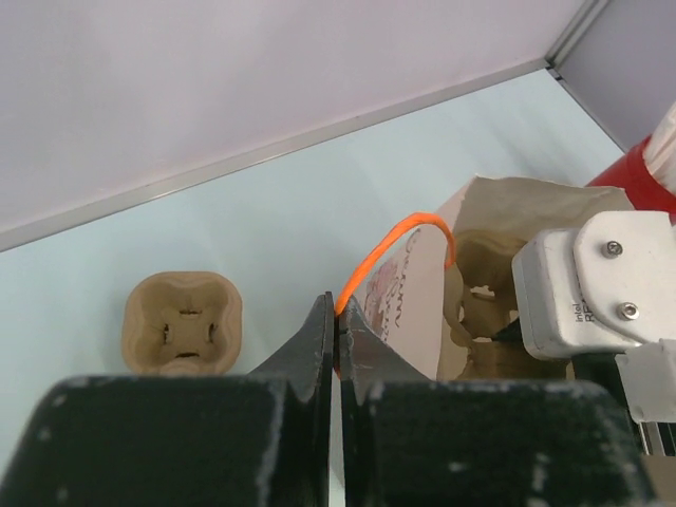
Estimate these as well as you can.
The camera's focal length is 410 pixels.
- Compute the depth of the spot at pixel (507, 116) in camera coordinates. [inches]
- Estimated at 26.8 inches.
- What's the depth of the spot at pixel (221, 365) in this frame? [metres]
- 0.376 metres, roughly.
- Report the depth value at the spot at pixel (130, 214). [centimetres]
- The spot at pixel (130, 214) sits about 48.7 centimetres away.
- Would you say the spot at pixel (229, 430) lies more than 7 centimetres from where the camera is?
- no
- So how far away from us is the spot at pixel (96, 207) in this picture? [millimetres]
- Close to 488 millimetres.
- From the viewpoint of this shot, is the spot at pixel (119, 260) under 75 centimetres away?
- yes
